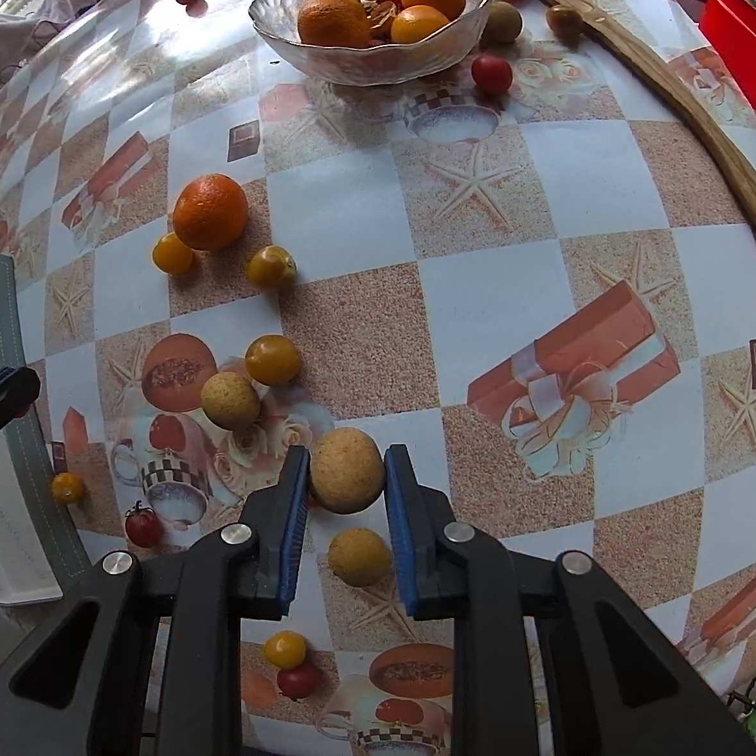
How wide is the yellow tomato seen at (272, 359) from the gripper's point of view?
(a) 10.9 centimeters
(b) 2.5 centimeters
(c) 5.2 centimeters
b
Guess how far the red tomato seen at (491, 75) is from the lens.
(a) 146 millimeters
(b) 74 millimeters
a
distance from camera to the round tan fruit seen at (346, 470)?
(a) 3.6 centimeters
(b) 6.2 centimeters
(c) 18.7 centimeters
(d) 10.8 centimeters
d
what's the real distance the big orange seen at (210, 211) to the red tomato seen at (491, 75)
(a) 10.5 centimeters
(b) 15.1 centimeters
b
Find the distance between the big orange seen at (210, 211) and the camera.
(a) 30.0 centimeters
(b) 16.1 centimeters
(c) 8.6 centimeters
b
